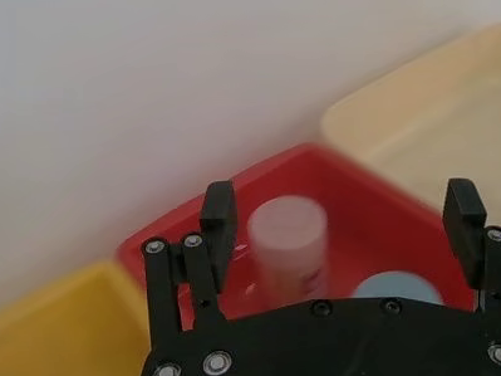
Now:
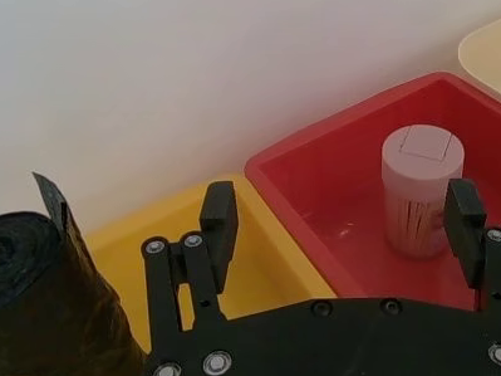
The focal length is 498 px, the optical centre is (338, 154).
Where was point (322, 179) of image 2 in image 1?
hidden
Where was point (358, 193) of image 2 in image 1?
[236, 264]
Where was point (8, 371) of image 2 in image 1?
out of view
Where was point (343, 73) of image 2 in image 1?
[214, 150]
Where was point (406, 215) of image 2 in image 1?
[278, 284]
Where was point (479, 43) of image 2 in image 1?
[340, 114]
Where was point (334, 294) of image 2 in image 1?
hidden
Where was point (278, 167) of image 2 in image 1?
hidden
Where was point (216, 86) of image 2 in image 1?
[82, 173]
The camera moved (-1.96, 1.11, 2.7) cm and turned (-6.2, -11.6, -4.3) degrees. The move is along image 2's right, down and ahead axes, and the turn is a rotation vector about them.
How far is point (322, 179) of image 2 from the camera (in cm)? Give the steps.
Match in image 1: hidden, so can't triangulate
Depth ≈ 36.5 cm
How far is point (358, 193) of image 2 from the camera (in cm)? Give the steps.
Match in image 1: (236, 264)
Lens distortion: small
With the camera's turn undone = (236, 264) rotated by (6.2, 11.6, 4.3) degrees = (333, 203)
Shift in x = 333 − 358 = -25 px
Pixels from centre = 333 − 338 = -5 px
Depth = (focal length × move right − pixels from centre × move ahead) / shift = (498 × (-1.96) − (-5) × 2.7) / (-25) = (-976.08 − (-13.5)) / (-25) = -962.58 / (-25) = 38.5 cm
